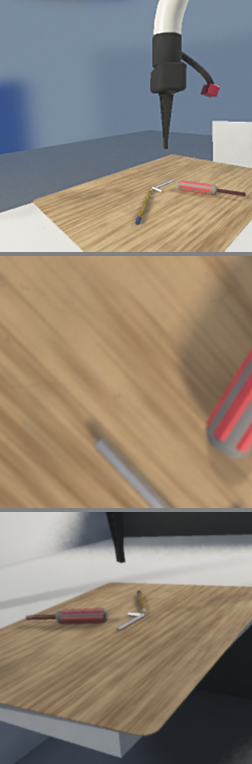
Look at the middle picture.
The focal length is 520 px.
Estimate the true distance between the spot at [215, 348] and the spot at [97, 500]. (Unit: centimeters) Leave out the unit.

8.3

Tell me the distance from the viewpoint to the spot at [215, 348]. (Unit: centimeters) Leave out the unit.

20.5

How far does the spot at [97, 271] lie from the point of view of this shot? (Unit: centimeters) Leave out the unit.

20.1

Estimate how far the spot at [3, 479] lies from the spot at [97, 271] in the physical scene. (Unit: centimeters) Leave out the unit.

9.6

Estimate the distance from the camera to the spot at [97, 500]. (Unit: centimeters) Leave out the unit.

22.5

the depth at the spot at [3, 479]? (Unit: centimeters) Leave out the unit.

22.6

